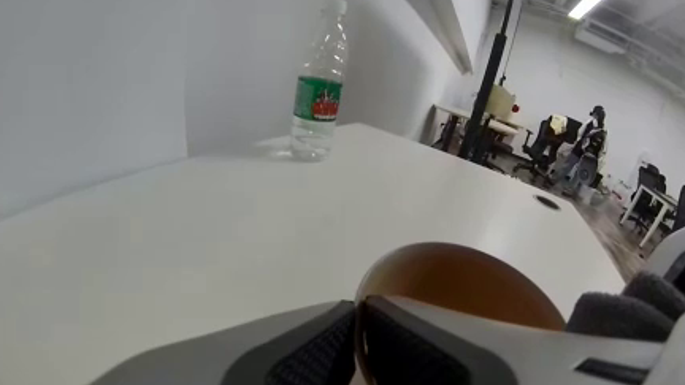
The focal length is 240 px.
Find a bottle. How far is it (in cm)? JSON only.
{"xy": [321, 80], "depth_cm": 30.1}
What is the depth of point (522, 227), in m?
0.304
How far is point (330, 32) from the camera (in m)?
0.284
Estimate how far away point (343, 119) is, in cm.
98.7
